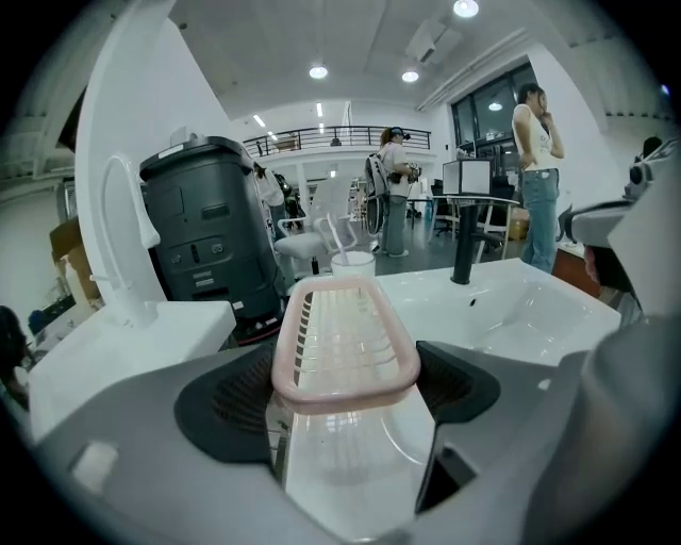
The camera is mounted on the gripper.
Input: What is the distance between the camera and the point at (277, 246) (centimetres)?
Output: 108.9 cm or so.
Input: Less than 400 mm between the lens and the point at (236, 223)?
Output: No.
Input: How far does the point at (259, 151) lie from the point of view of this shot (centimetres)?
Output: It's 436.5 cm away.
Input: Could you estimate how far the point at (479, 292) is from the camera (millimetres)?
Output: That's 295 mm.
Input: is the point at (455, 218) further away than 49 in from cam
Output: Yes.
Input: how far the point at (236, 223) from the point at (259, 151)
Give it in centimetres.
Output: It comes to 587.6 cm.
